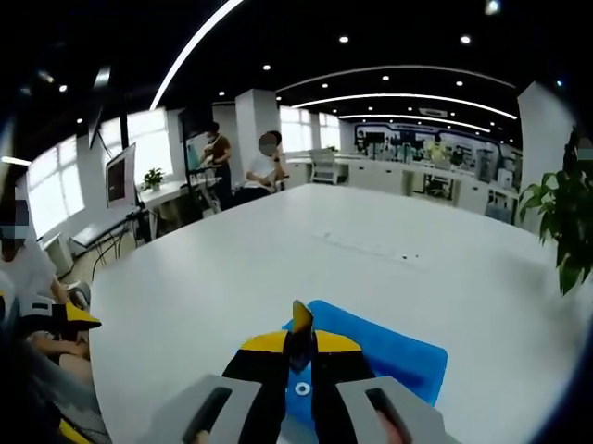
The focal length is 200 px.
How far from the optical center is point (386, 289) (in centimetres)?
29.7

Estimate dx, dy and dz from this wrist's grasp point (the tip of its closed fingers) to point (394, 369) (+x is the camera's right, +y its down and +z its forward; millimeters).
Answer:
(103, 90, 38)

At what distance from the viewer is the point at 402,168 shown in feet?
6.656

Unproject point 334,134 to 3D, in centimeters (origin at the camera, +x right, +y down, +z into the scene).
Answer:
(107.3, -311.7, 541.0)

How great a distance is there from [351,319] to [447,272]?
27.1 cm

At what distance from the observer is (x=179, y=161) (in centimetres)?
362.5

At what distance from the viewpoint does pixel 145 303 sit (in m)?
0.275

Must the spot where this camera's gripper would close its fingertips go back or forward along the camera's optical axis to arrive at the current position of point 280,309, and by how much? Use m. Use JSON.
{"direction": "forward", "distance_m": 0.154}

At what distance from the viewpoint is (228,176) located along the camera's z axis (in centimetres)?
241.7

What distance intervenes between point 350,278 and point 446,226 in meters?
0.434

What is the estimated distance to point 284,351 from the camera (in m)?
0.077

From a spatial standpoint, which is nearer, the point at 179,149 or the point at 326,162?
the point at 326,162

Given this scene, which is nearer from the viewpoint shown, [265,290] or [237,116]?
[265,290]

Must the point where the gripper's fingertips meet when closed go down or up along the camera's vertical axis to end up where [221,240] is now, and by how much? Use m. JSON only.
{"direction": "up", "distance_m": 0.047}

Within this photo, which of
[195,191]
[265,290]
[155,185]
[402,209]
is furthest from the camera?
[155,185]

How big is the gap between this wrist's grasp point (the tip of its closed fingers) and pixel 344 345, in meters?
0.048

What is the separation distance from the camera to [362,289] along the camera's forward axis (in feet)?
1.002

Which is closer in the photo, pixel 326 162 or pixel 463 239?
pixel 463 239

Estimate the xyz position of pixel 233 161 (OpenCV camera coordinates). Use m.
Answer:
(-1.573, -1.764, 4.241)

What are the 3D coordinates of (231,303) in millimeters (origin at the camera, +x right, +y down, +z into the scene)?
(-111, 111, 292)

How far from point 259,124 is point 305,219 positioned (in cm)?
350.2

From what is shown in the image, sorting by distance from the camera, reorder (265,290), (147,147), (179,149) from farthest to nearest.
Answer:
(179,149) > (147,147) > (265,290)

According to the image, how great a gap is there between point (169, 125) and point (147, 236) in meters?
4.164

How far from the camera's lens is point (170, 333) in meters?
0.224

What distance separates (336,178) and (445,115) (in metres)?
3.563

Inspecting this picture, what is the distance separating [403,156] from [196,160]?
460.0 centimetres

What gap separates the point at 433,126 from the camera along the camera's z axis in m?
3.782
